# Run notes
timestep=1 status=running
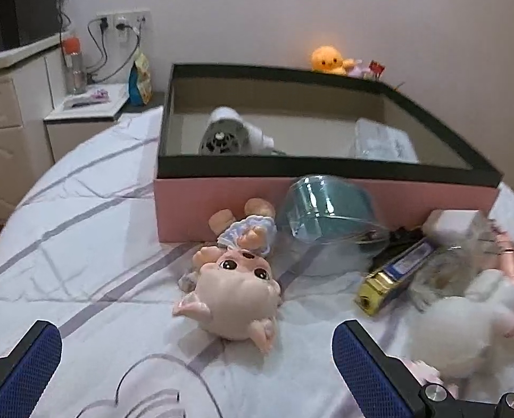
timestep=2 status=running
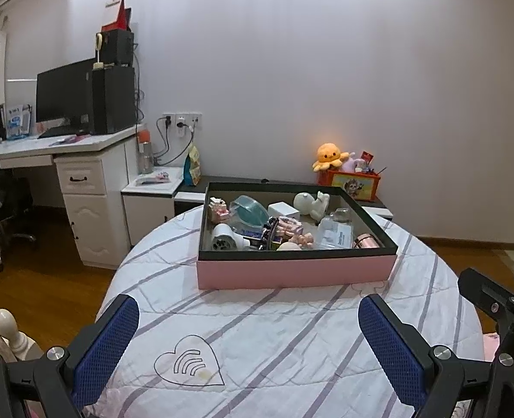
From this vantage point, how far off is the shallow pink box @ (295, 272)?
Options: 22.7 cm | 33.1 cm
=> 33.1 cm
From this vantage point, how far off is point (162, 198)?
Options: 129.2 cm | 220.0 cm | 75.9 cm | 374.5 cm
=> 129.2 cm
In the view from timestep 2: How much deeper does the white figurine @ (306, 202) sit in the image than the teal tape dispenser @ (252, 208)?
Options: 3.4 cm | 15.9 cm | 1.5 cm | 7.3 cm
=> 7.3 cm
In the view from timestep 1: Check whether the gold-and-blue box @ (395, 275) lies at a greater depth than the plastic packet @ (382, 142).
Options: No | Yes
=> No
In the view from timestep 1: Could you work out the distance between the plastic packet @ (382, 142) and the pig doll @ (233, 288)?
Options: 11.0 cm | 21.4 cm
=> 21.4 cm
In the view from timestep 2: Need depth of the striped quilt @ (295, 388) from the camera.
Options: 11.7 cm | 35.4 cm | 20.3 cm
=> 20.3 cm
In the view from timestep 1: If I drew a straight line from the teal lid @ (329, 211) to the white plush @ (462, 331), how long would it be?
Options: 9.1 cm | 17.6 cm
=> 9.1 cm
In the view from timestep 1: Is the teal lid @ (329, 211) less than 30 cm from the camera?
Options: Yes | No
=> Yes
